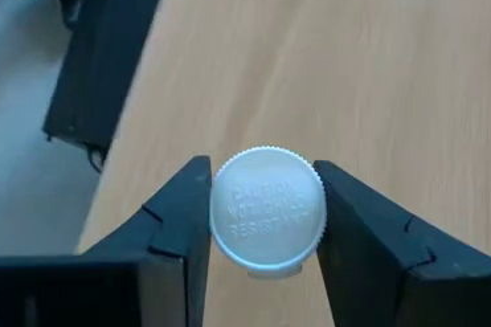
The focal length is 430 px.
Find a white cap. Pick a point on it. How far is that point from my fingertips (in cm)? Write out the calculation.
Where the fingertips would meet: at (269, 180), depth ~ 11.0 cm
White cap: at (269, 203), depth ~ 9.3 cm
Forward = object depth - fingertip depth = 9.3 - 11.0 = -1.7 cm
Right of the fingertips ~ -0.2 cm
Down from the fingertips ~ 0.2 cm
Straight-line distance = sqrt(forward**2 + right**2 + down**2) = sqrt((-1.7)**2 + (-0.2)**2 + 0.2**2) = 1.7 cm
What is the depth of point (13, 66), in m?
1.24
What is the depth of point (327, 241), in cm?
8.8
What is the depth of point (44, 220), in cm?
110.8
